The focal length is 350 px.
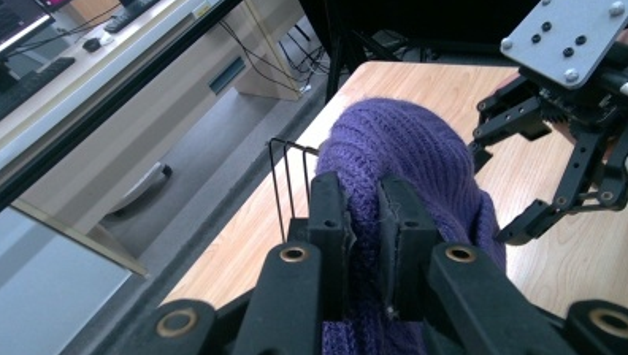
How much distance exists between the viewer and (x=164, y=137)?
56.42 inches

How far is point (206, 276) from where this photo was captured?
554 millimetres

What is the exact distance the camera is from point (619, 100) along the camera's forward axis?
187mm

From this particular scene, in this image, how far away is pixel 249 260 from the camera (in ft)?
1.762

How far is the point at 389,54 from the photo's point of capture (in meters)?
1.584

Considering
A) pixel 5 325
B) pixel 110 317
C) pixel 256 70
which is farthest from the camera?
pixel 256 70

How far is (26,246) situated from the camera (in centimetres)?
116.3

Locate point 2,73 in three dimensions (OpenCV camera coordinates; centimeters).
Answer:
(-124.1, -41.4, 140.0)

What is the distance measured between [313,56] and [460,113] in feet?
5.477

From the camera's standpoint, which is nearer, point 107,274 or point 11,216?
point 11,216

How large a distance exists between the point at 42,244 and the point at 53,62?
0.822 metres

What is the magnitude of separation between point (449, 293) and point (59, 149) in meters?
1.091

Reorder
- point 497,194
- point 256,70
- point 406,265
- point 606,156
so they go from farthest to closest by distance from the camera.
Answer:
point 256,70 > point 497,194 > point 606,156 > point 406,265

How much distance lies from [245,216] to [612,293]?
0.501 m

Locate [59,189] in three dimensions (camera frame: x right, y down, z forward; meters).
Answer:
(-0.889, 0.042, 1.215)

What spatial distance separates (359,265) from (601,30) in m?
0.179

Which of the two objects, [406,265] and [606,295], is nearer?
[406,265]

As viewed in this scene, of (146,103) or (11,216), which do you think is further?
(146,103)

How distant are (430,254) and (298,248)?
1.18 inches

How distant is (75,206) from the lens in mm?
1264

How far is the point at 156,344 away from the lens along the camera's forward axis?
52 mm

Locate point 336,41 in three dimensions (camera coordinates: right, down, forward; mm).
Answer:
(104, -609, 1547)

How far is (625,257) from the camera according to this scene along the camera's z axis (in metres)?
0.336
